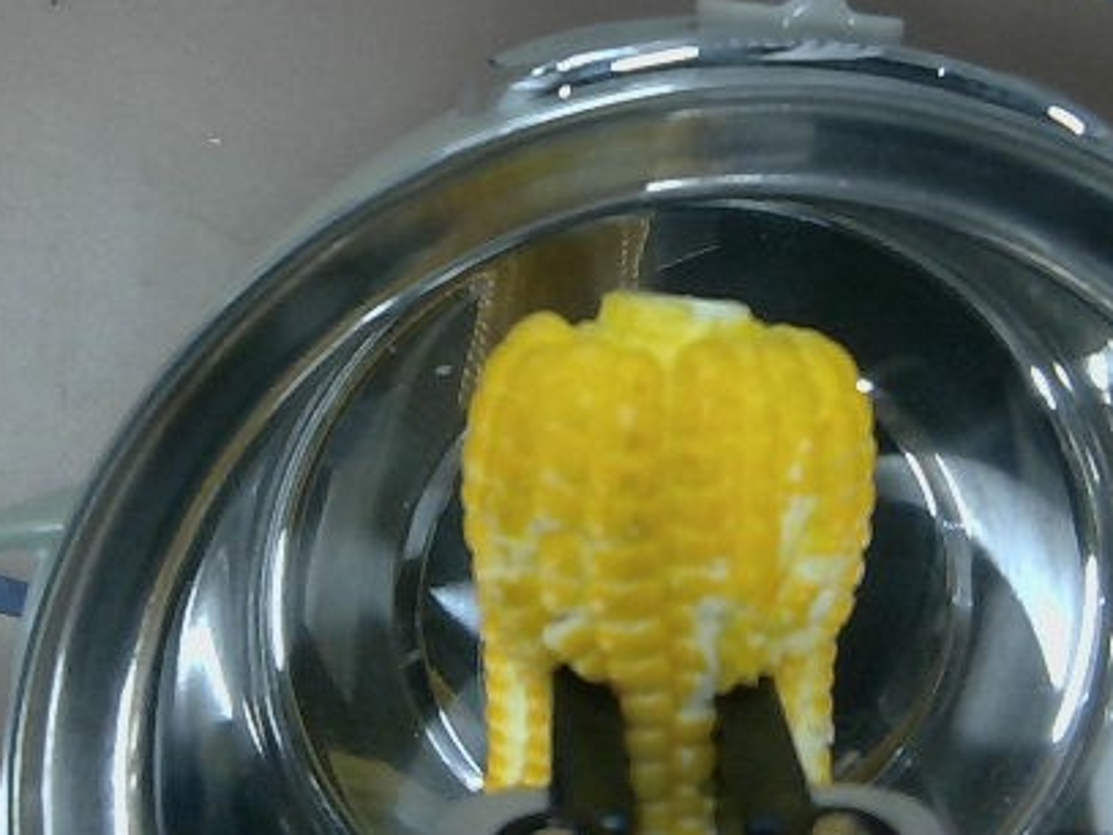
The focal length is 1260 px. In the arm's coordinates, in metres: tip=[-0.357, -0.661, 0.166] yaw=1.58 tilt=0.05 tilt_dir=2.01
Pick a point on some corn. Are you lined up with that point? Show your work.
Corn: at (669, 454)
Spot straight below the gripper: (656, 737)
Gap right in the image ≈ 0.000 m
Gap up in the image ≈ 0.041 m
Image right, in the arm's axes = (cos(yaw), sin(yaw)) = (cos(1.58), sin(1.58)) = (-0.009, 1.000)
Image up, in the arm's axes = (-sin(yaw), cos(yaw)) = (-1.000, -0.009)
Move = gap right · image right + gap up · image up = 0.000 · (-0.009, 1.000) + 0.041 · (-1.000, -0.009) = (-0.041, 0.000) m
Goal = tip + move = (-0.357, -0.661) + (-0.041, 0.000) = (-0.398, -0.661) m
Length of the move = √((-0.041)² + 0.000²) = 0.041 m
Lined up (within 0.02 m)? 0.041 ≥ 0.02, so no
